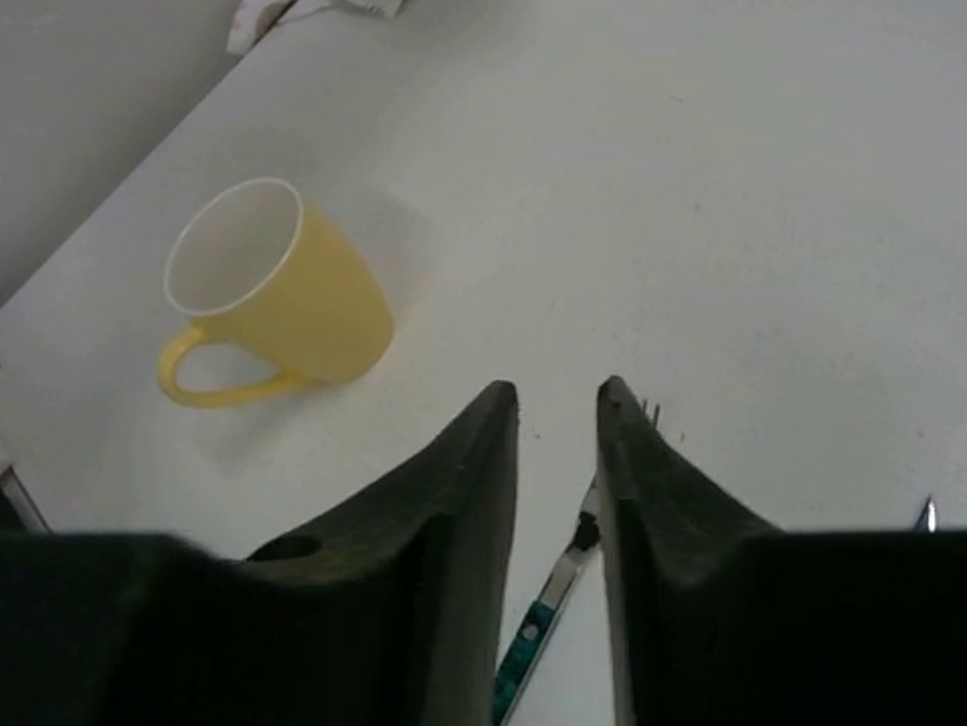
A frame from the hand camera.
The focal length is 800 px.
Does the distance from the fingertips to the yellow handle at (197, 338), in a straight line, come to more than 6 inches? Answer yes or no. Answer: yes
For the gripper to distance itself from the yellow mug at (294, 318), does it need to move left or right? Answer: right
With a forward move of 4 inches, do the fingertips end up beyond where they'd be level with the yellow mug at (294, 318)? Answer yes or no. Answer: no
